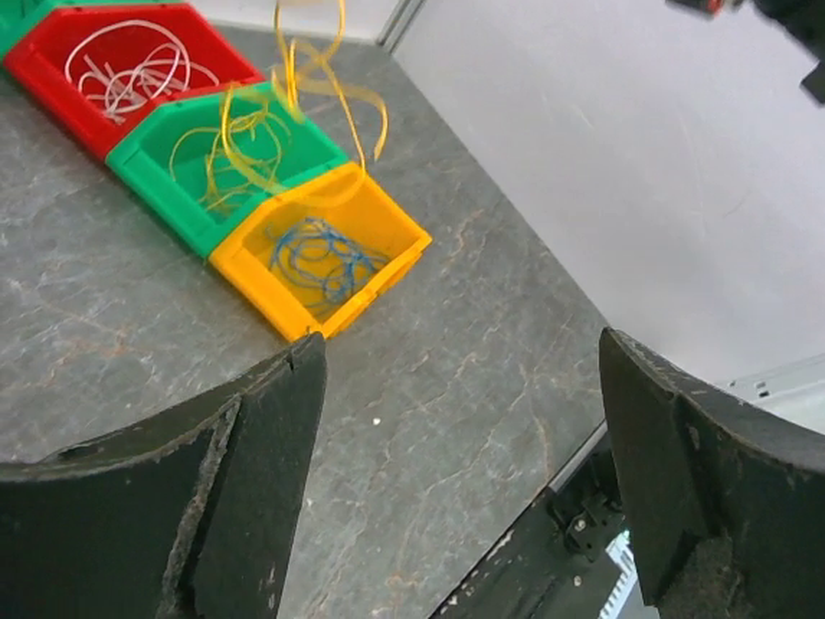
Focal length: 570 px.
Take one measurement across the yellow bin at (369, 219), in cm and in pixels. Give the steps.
Actual size ≈ 12.5 cm
Edge pixels: (269, 199), (372, 302)
Size in pixels = √((372 − 269)² + (302 − 199)²) = 146 px
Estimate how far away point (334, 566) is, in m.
0.41
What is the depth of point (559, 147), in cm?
89.2
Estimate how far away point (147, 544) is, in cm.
6.6
